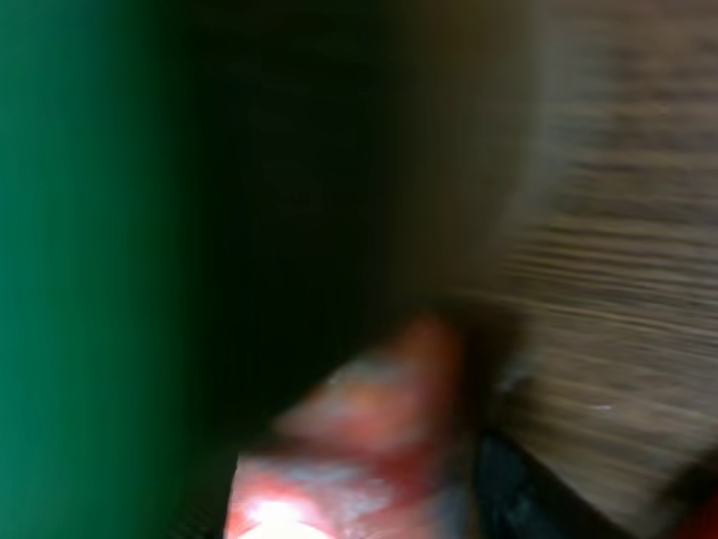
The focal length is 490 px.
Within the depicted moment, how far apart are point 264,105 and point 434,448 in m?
0.080

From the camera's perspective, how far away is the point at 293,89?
0.330 ft

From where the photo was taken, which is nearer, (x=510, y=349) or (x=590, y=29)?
(x=590, y=29)

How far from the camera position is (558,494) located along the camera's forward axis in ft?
0.216

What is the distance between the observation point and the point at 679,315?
7.9 centimetres

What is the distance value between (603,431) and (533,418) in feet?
0.041

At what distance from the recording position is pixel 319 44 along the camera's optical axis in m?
0.096

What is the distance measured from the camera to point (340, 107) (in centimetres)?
9.7

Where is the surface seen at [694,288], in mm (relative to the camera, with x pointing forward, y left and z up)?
(77, -53, -3)

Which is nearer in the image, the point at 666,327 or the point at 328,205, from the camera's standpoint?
the point at 666,327

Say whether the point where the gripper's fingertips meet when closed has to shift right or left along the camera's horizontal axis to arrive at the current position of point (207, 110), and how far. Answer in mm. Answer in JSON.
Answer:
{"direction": "left", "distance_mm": 32}

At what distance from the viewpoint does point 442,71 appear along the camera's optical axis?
3.41 inches

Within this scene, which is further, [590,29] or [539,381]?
[539,381]

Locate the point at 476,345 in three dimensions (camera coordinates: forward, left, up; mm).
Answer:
(98, -24, -15)

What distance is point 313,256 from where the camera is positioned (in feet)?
0.357

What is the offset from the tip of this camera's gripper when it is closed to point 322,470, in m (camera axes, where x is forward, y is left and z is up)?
(0.006, 0.006, -0.007)

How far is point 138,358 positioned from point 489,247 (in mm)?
75

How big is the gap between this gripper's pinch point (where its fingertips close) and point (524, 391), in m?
0.036

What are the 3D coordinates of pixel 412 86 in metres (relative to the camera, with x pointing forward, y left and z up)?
(0.090, -0.010, 0.034)

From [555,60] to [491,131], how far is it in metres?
0.015

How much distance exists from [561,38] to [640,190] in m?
0.027

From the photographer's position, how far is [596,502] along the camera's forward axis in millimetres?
95

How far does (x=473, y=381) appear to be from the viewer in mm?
100

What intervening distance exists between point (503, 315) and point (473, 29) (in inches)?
2.04
